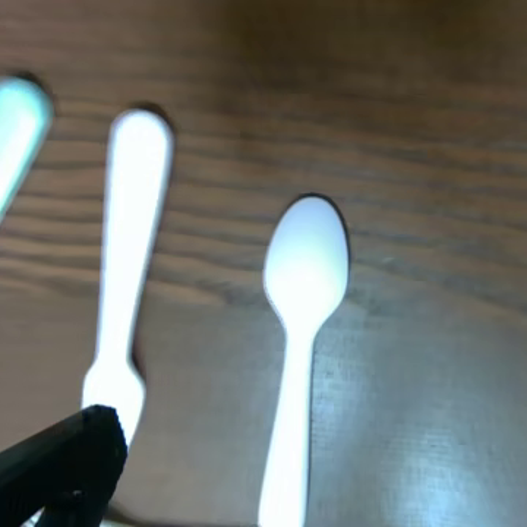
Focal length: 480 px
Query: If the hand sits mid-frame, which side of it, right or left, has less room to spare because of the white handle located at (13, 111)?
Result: left
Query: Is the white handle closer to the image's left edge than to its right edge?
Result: yes
